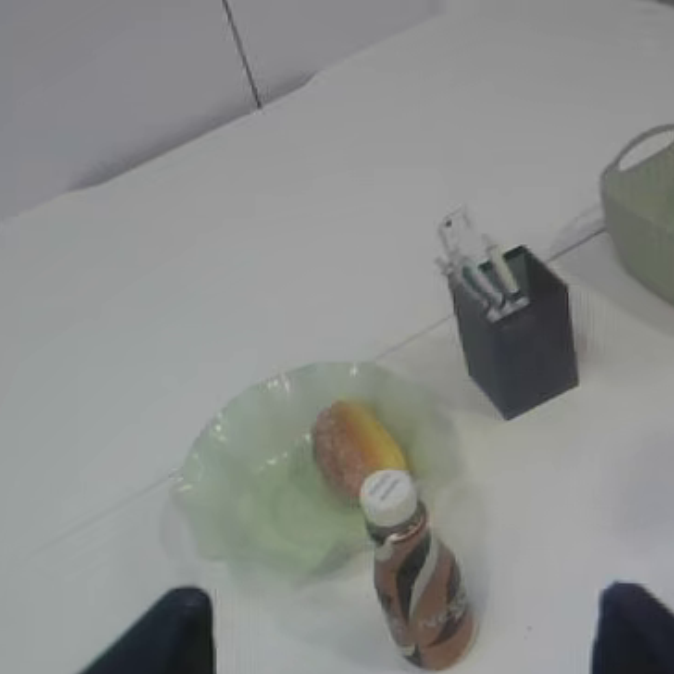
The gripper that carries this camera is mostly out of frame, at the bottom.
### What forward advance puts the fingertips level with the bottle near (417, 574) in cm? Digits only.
38.0

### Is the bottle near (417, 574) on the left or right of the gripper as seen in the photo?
right

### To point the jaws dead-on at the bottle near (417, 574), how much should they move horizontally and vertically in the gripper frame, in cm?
right: 1.5; down: 21.9

